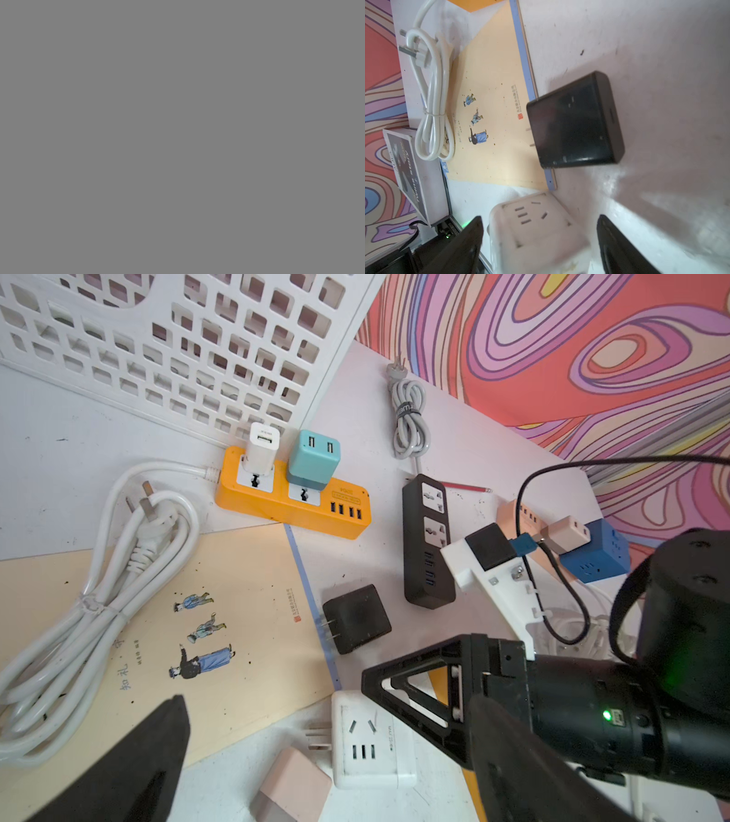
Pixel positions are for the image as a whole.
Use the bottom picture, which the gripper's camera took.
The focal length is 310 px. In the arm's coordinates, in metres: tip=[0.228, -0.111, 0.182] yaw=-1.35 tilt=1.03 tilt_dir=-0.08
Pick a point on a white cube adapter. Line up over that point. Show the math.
White cube adapter: at (374, 741)
Going straight down, the gripper lands at: (226, 716)
Gap right in the picture ≈ 0.099 m
Gap up in the picture ≈ -0.015 m
Picture right, in the arm's axes = (cos(yaw), sin(yaw)) = (cos(-1.35), sin(-1.35)) = (0.219, -0.976)
Picture up, in the arm's axes = (-sin(yaw), cos(yaw)) = (0.976, 0.219)
Move = gap right * picture right + gap up * picture up = 0.099 * (0.219, -0.976) + (-0.015) * (0.976, 0.219) = (0.007, -0.100) m
Target = tip + move = (0.228, -0.111) + (0.007, -0.100) = (0.235, -0.211) m
Length of the move = sqrt(0.007^2 + (-0.100)^2) = 0.100 m
Lined up before moving (within 0.02 m)? 0.100 >= 0.02, so no
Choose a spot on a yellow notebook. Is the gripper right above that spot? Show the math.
Yellow notebook: at (22, 600)
Going straight down, the gripper lands at: (226, 716)
Gap right in the picture ≈ -0.144 m
Gap up in the picture ≈ 0.066 m
Picture right, in the arm's axes = (cos(yaw), sin(yaw)) = (cos(-1.35), sin(-1.35)) = (0.219, -0.976)
Picture up, in the arm's axes = (-sin(yaw), cos(yaw)) = (0.976, 0.219)
Move = gap right * picture right + gap up * picture up = -0.144 * (0.219, -0.976) + 0.066 * (0.976, 0.219) = (0.033, 0.155) m
Target = tip + move = (0.228, -0.111) + (0.033, 0.155) = (0.261, 0.044) m
Length of the move = sqrt(0.033^2 + 0.155^2) = 0.158 m
Lined up (within 0.02 m)? 0.158 >= 0.02, so no
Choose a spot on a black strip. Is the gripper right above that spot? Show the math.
Black strip: at (426, 541)
Going straight down, the gripper lands at: (226, 716)
Gap right in the picture ≈ 0.198 m
Gap up in the picture ≈ 0.172 m
Picture right, in the arm's axes = (cos(yaw), sin(yaw)) = (cos(-1.35), sin(-1.35)) = (0.219, -0.976)
Picture up, in the arm's axes = (-sin(yaw), cos(yaw)) = (0.976, 0.219)
Move = gap right * picture right + gap up * picture up = 0.198 * (0.219, -0.976) + 0.172 * (0.976, 0.219) = (0.211, -0.156) m
Target = tip + move = (0.228, -0.111) + (0.211, -0.156) = (0.439, -0.267) m
Length of the move = sqrt(0.211^2 + (-0.156)^2) = 0.262 m
Lined up (within 0.02 m)? 0.262 >= 0.02, so no
